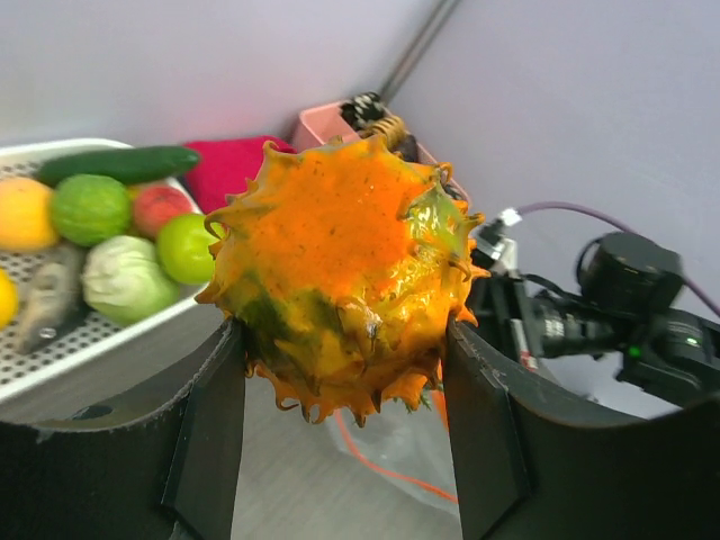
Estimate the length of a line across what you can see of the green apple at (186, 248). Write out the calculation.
True size ≈ 7.2 cm
Edge pixels: (186, 214), (186, 284)
Size in the image = 284 - 214 = 70 px
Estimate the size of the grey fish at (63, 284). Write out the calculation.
True size ≈ 11.0 cm
Edge pixels: (44, 347), (75, 247)
Size in the image = √((75 - 44)² + (347 - 247)²) = 105 px
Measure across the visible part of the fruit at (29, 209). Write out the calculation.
True size ≈ 7.4 cm
Edge pixels: (29, 178), (29, 251)
Size in the image = 251 - 178 = 73 px
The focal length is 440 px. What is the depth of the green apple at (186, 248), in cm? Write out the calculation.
Depth = focal length × true size / size in the image = 440 × 7.2 / 70 = 45.3 cm
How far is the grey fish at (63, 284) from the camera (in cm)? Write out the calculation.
Depth = focal length × true size / size in the image = 440 × 11.0 / 105 = 46.1 cm
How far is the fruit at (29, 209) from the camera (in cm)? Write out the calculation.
Depth = focal length × true size / size in the image = 440 × 7.4 / 73 = 44.6 cm
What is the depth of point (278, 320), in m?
0.120
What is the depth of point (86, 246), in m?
0.473
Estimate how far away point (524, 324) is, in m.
0.378
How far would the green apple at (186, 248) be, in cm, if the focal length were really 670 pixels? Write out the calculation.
Depth = focal length × true size / size in the image = 670 × 7.2 / 70 = 68.9 cm
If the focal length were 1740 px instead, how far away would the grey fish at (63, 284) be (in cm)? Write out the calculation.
Depth = focal length × true size / size in the image = 1740 × 11.0 / 105 = 182.3 cm
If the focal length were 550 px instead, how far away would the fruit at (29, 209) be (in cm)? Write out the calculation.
Depth = focal length × true size / size in the image = 550 × 7.4 / 73 = 55.8 cm
